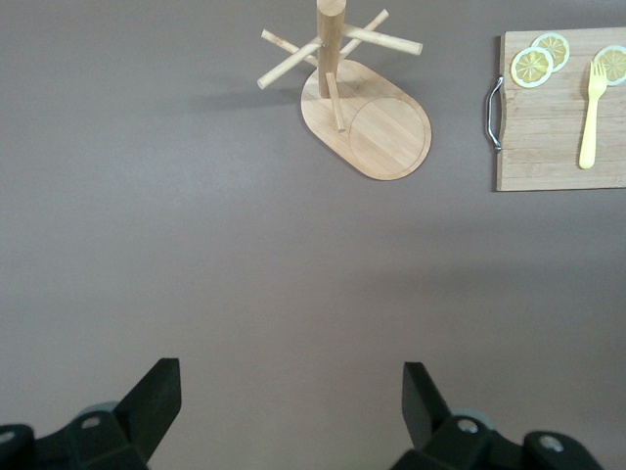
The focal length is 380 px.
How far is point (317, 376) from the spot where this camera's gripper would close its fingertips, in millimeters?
520

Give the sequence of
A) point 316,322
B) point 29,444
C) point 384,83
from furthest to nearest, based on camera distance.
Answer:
point 316,322
point 384,83
point 29,444

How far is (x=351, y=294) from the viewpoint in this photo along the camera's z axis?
2.085ft

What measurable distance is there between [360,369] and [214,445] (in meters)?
0.295

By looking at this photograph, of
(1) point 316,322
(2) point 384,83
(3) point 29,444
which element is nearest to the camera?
(3) point 29,444

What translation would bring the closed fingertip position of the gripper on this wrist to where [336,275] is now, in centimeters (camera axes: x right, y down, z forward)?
(4.5, -0.2, 46.7)

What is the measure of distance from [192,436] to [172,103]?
571mm

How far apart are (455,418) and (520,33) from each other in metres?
0.642

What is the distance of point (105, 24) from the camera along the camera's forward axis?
0.585 m

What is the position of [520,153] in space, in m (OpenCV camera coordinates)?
(0.319, -0.134, 0.588)

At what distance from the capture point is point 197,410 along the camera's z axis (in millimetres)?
664

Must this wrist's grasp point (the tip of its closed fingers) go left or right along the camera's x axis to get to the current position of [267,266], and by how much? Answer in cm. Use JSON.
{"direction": "left", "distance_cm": 7.0}

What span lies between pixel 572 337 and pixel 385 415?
13.66 inches

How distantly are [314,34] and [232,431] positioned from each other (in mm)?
678

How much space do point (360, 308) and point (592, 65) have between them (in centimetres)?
51.7

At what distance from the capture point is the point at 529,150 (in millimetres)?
587

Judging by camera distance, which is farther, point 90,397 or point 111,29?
point 90,397

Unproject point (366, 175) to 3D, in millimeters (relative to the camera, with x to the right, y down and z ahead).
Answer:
(81, -102, 611)

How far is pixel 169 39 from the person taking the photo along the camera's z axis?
58.7 cm

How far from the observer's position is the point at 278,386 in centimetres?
65.7

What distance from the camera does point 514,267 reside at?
628 mm

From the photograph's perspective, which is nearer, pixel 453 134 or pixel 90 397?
pixel 453 134

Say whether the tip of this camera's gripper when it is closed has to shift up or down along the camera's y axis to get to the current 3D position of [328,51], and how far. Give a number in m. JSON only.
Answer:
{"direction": "up", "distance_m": 0.256}

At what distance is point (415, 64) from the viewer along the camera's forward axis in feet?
1.931

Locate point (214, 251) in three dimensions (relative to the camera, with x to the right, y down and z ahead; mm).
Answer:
(-168, 20, 628)

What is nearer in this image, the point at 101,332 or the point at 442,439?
the point at 442,439

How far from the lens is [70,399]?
662 mm
